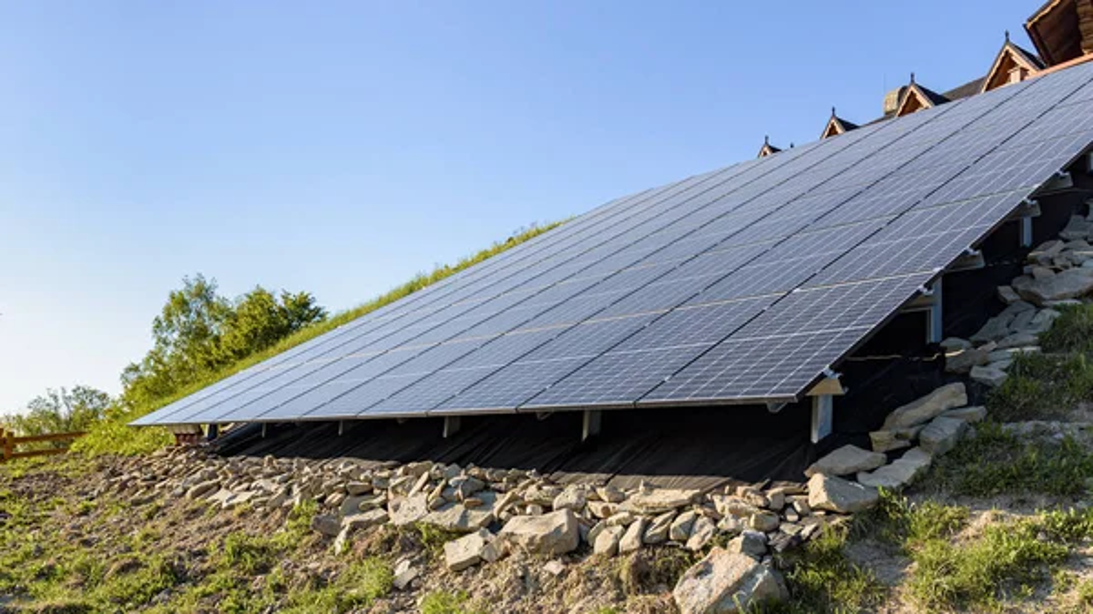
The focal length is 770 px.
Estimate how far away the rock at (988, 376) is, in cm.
677.0
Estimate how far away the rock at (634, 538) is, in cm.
570.3
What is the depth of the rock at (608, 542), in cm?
582.8
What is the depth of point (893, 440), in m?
6.062
